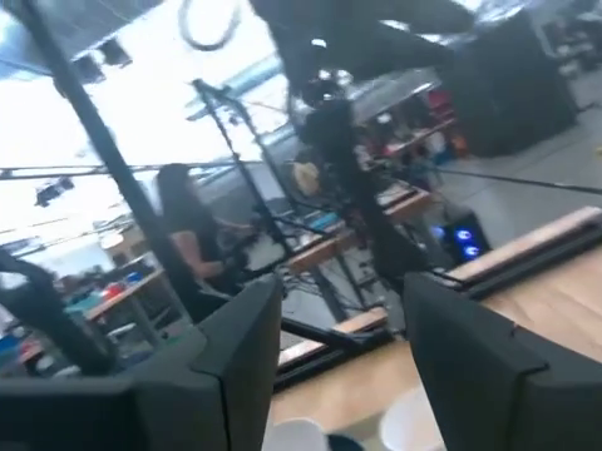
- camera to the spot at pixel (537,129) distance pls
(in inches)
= 165.0
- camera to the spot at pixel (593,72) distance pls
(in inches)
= 159.5
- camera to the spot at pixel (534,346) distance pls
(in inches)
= 2.5
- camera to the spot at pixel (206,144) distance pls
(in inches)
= 159.1
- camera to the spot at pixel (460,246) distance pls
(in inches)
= 110.2
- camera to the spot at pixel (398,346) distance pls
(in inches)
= 27.7
